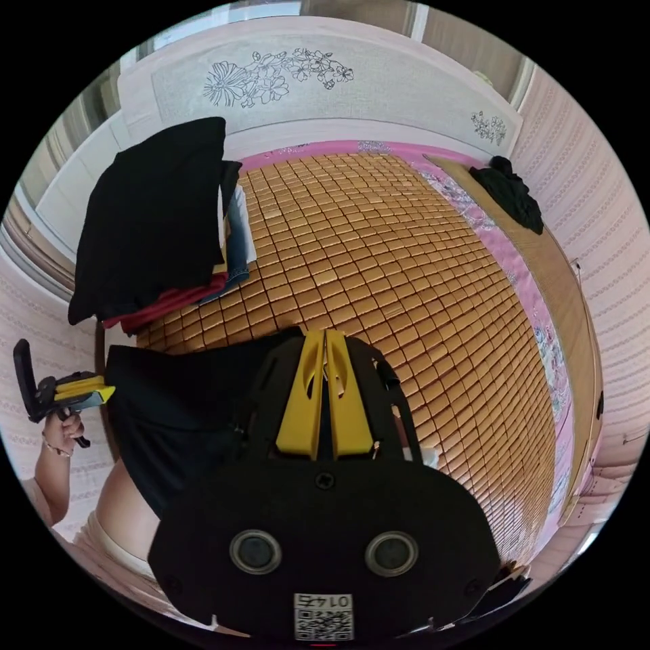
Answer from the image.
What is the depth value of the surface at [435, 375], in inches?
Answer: 10.2 in.
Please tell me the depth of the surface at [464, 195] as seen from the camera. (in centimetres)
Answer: 46.1 cm.
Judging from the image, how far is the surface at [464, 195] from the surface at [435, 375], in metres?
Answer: 0.664 m.
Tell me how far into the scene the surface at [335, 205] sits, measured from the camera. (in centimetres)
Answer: 35.7 cm.
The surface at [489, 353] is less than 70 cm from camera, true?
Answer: Yep.
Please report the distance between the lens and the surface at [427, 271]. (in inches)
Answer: 12.6 in.
